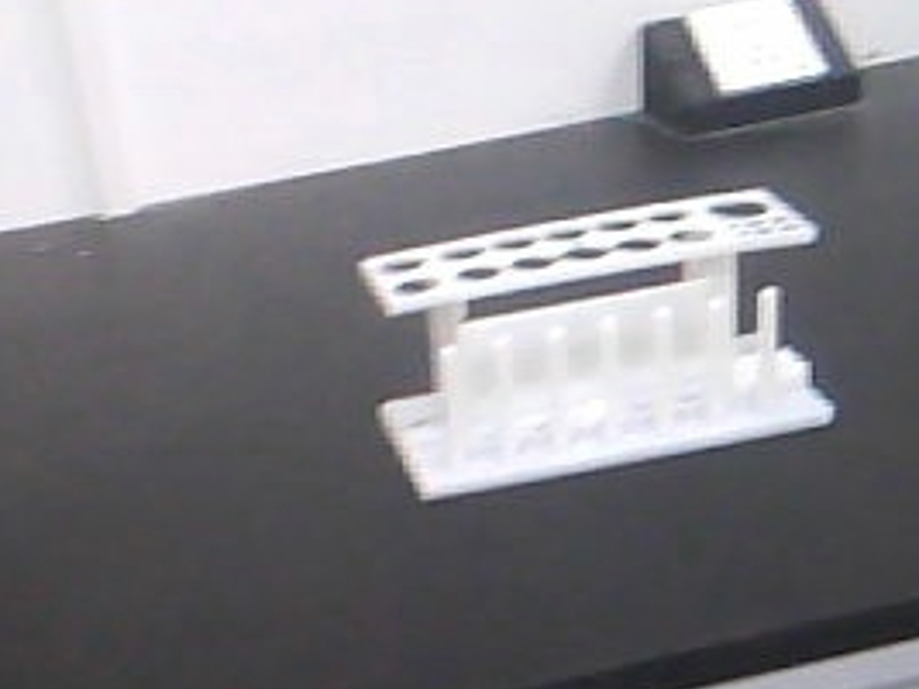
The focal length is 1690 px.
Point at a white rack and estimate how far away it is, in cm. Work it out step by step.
Location: (610, 380)
Edges: (580, 219), (625, 459)
Span in the image = sqrt((625 - 580)^2 + (459 - 219)^2) = 244 px
Actual span: about 12.8 cm
Depth = focal length * actual span / span in the image = 1690 * 12.8 / 244 = 88.7 cm
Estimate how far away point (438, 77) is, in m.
1.320
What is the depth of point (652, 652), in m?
0.705
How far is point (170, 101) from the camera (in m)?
1.278
